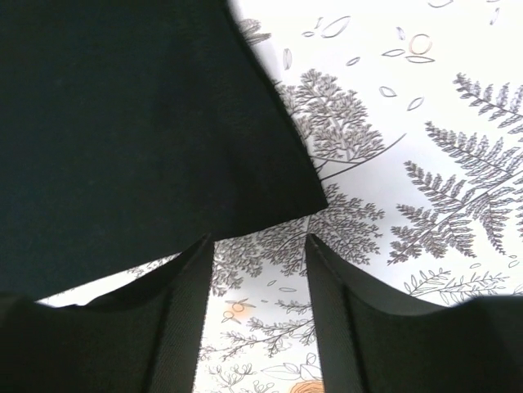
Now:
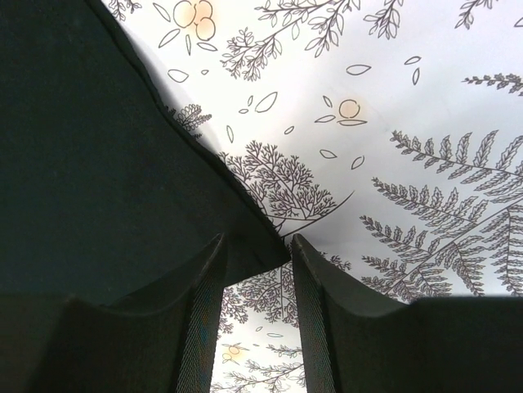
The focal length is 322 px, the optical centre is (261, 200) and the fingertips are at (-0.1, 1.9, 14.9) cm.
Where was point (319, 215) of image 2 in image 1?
[363, 158]
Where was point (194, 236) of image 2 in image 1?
[225, 172]
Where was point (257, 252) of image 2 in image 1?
[295, 196]
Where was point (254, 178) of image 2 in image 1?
[303, 112]
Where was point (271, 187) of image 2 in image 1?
[320, 123]
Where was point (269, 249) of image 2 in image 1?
[306, 193]
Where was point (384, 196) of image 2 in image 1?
[433, 141]
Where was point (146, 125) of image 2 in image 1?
[199, 33]
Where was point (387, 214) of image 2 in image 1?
[432, 161]
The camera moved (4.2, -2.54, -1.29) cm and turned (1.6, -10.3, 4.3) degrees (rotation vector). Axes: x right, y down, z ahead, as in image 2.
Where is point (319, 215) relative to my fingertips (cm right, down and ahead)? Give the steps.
In image 1: (363, 158)
Lens distortion: small
Without the rotation = (363, 158) rotated by (-1.6, 10.3, -4.3) degrees = (427, 154)
Shift in x = 427 - 319 = 108 px
Pixels from centre = 427 - 261 = 166 px
Depth = (focal length * move right - pixels from centre * move ahead) / shift = (322 * 4.2 - 166 * (-1.29)) / 108 = (1352.4 - (-214.14)) / 108 = 1566.54 / 108 = 14.5 cm
Right of the camera = (x - centre x) * depth / focal length = (319 - 261) * 14.5 / 322 = 2.6 cm
Down from the camera = (y - centre y) * depth / focal length = (215 - 200) * 14.5 / 322 = 0.7 cm
Offset = (right, down, depth) - fingertips = (2.6, 0.7, 14.5) - (-0.1, 1.9, 14.9) = (2.7, -1.2, -0.4) cm
Between the fingers? maybe
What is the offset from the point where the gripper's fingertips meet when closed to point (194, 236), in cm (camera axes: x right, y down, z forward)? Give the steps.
In image 1: (225, 172)
Lens distortion: small
Without the rotation = (225, 172) rotated by (-1.6, 10.3, -4.3) degrees = (281, 182)
Shift in x = 281 - 194 = 87 px
Pixels from centre = 281 - 261 = 20 px
Depth = (focal length * move right - pixels from centre * move ahead) / shift = (322 * 4.2 - 20 * (-1.29)) / 87 = (1352.4 - (-25.8)) / 87 = 1378.2 / 87 = 15.8 cm
Right of the camera = (x - centre x) * depth / focal length = (194 - 261) * 15.8 / 322 = -3.3 cm
Down from the camera = (y - centre y) * depth / focal length = (236 - 200) * 15.8 / 322 = 1.8 cm
Offset = (right, down, depth) - fingertips = (-3.3, 1.8, 15.8) - (-0.1, 1.9, 14.9) = (-3.2, -0.1, 0.9) cm
Between the fingers? maybe
